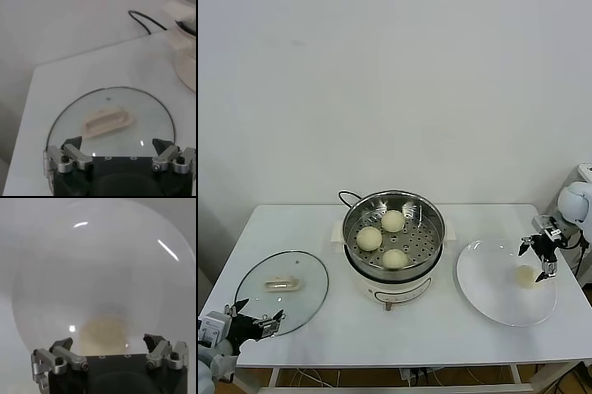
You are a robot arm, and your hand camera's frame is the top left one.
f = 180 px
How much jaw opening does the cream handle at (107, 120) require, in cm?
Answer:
About 4.5 cm.
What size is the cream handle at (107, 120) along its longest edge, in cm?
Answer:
About 10.1 cm.
